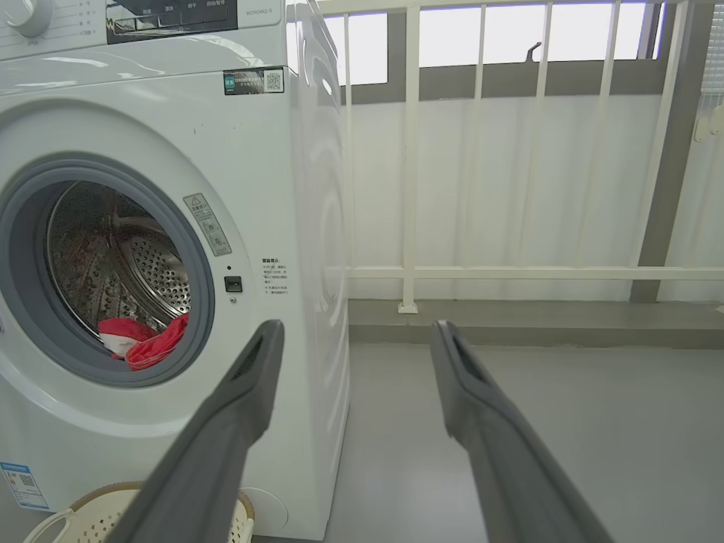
[request] Give a pixel on a white washing machine, and its distance along the optical axis in mm.
[reply] 286,165, 404 mm
[request] Estimate, in the real 3D scene, the distance from pixel 566,335 to pixel 570,26. I need it in mm.
[reply] 955
[request] Between pixel 609,400 and pixel 64,452, which is further from where the shot was taken?
[reply] pixel 609,400
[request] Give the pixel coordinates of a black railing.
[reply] Not in frame
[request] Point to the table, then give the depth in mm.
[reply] No table visible
[request] Estimate how far the white railing at pixel 542,271 lies from pixel 47,516 in the physical scene. I need it in mm.
[reply] 1423
